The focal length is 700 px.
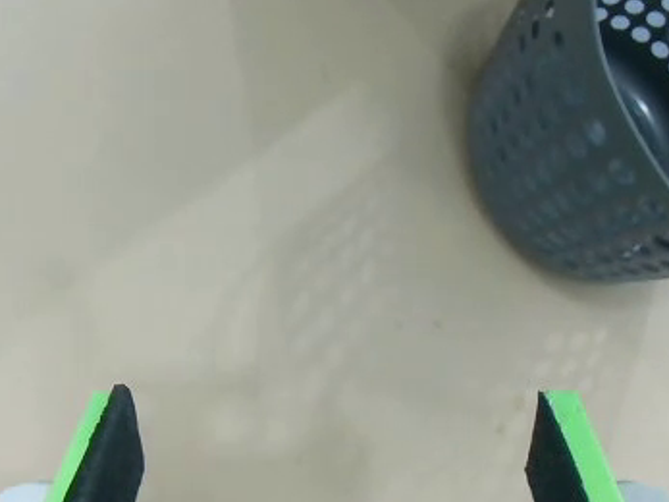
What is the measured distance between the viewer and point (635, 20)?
0.45 metres

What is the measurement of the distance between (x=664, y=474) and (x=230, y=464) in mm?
316

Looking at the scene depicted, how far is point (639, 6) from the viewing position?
0.44 meters

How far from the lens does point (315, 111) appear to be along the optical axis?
0.46m

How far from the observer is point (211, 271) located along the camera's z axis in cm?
42.7

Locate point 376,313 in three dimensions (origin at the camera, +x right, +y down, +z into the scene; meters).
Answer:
(0.027, 0.040, 0.443)

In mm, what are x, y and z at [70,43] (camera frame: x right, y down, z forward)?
(-181, -139, 437)

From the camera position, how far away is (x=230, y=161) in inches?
17.46

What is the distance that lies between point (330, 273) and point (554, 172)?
155 millimetres

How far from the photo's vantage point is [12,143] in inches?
16.35

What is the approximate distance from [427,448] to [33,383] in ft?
0.81

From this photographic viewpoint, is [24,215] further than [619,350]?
No

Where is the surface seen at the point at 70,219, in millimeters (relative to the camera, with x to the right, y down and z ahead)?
(-165, -18, 414)

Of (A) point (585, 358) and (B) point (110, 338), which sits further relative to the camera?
(A) point (585, 358)

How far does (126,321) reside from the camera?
1.343 ft

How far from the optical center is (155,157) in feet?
1.42

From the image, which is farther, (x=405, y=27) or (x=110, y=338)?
(x=405, y=27)

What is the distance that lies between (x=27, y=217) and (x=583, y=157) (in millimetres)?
327

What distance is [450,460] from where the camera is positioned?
0.43 metres

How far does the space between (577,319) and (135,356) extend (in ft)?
0.98

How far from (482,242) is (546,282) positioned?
55 mm
